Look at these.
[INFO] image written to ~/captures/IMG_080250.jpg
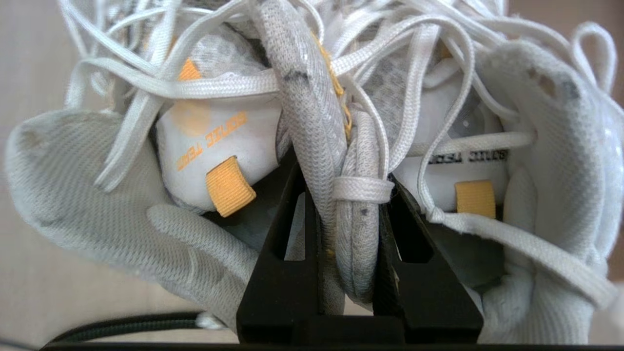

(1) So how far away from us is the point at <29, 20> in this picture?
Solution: 360 millimeters.
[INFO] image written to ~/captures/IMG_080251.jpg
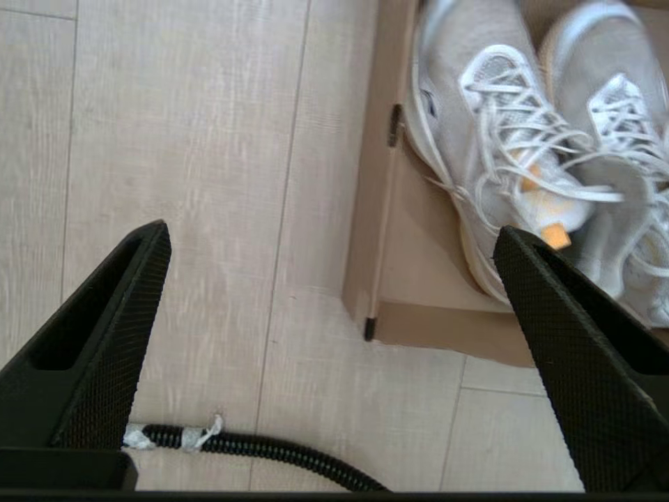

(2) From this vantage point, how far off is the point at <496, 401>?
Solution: 495 millimeters.
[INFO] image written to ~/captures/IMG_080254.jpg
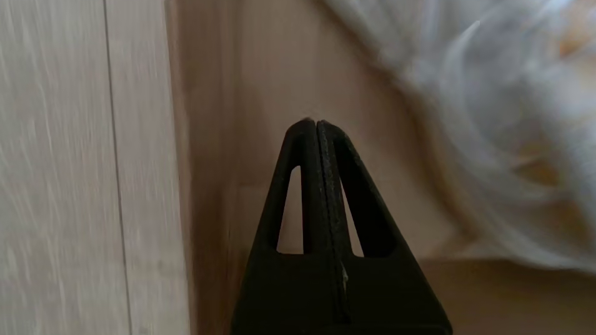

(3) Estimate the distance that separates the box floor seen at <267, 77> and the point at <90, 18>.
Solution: 111 millimeters.
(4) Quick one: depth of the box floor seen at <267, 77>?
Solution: 230 millimeters.
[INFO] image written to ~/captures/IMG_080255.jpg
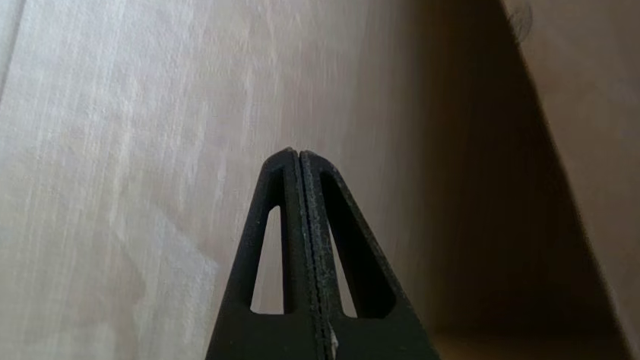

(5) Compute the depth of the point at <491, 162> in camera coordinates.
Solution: 319 millimeters.
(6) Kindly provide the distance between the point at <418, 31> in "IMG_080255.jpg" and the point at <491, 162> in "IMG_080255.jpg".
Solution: 92 millimeters.
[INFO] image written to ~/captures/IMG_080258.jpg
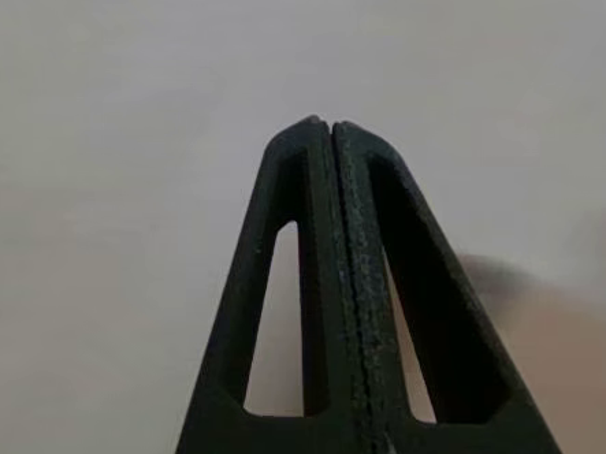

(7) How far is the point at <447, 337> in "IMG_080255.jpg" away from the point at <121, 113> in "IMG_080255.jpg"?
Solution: 212 millimeters.
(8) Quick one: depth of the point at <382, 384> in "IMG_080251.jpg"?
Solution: 477 millimeters.
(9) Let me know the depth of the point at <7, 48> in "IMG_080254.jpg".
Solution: 226 millimeters.
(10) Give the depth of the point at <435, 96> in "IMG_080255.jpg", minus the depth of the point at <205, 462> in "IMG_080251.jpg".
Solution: -152 millimeters.
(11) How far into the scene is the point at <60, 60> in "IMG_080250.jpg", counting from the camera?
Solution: 371 millimeters.
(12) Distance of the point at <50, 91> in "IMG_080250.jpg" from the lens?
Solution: 374 millimeters.
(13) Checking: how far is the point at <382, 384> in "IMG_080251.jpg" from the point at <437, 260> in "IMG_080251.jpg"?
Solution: 145 millimeters.
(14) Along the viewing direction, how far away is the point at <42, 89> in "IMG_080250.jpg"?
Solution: 374 millimeters.
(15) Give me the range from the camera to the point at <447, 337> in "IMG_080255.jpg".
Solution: 287 millimeters.
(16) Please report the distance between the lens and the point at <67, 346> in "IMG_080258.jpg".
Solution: 557 millimeters.
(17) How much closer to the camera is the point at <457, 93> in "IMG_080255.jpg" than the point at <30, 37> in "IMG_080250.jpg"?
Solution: 54 millimeters.
